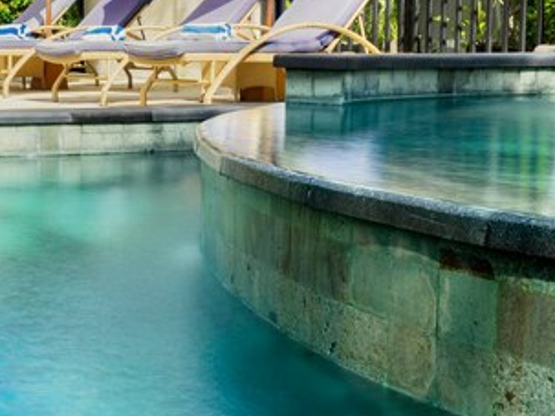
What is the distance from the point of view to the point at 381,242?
2.75 metres

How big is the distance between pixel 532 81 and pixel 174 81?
343 cm

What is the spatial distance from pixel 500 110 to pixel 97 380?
381 centimetres

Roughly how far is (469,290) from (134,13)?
321 inches

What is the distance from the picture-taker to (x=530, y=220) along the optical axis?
235 centimetres

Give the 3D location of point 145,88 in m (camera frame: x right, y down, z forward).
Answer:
(-0.98, -0.88, 7.82)

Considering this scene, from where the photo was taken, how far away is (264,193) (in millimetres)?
3344

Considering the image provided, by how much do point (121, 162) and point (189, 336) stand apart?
3685 millimetres

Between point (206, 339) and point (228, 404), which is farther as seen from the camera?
point (206, 339)

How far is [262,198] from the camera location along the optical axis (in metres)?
3.38

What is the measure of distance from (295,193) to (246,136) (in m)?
1.28

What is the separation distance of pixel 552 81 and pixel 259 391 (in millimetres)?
5060

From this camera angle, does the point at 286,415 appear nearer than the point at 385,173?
Yes

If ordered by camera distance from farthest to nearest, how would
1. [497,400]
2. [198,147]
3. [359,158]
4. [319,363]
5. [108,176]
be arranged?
1. [108,176]
2. [198,147]
3. [359,158]
4. [319,363]
5. [497,400]

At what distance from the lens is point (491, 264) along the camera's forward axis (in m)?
2.47

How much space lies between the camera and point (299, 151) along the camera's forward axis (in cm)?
386

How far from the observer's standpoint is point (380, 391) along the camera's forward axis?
9.29 ft

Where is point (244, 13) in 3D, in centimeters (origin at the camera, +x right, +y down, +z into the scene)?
(-29, -174, 951)

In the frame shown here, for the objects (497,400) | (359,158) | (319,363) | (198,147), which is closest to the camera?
(497,400)

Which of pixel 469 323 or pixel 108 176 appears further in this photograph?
pixel 108 176

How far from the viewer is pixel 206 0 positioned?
32.1 feet

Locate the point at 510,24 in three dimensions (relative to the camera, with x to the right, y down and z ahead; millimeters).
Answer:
(2126, -1684, 9921)

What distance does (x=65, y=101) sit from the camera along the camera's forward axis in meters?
8.75
